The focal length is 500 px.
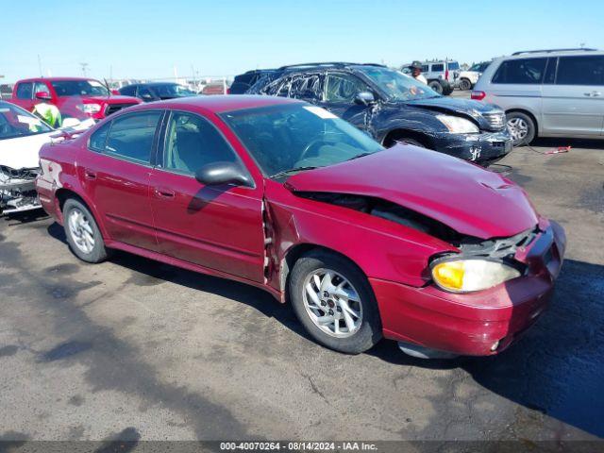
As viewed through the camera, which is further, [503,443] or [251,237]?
[251,237]

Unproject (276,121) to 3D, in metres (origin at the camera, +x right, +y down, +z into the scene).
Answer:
(-0.20, -0.85, 4.06)

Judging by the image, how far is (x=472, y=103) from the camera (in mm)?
7402

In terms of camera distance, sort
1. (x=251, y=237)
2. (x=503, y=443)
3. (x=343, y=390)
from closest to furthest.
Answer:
1. (x=503, y=443)
2. (x=343, y=390)
3. (x=251, y=237)

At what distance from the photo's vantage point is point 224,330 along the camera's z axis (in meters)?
3.74

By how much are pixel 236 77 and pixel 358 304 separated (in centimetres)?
1163

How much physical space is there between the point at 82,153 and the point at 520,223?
3.89 meters

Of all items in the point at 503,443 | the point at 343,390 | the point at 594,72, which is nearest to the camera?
the point at 503,443

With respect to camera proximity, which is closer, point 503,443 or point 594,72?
point 503,443

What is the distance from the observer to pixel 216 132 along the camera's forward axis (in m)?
3.81

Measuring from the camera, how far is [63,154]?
197 inches

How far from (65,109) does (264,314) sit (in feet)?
32.4

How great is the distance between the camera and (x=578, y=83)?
30.6 feet

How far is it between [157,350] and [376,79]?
5.41 m

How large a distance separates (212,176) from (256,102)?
1197mm

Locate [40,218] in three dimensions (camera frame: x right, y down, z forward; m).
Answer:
(-3.65, -0.11, 7.00)

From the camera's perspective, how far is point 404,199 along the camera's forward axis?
3027mm

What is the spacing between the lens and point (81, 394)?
3092mm

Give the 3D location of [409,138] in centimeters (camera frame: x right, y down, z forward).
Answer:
(148, -122, 696)

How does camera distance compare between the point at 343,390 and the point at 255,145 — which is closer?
the point at 343,390

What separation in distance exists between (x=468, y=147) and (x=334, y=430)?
4.85 metres

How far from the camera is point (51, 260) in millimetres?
5348

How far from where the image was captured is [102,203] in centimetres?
462
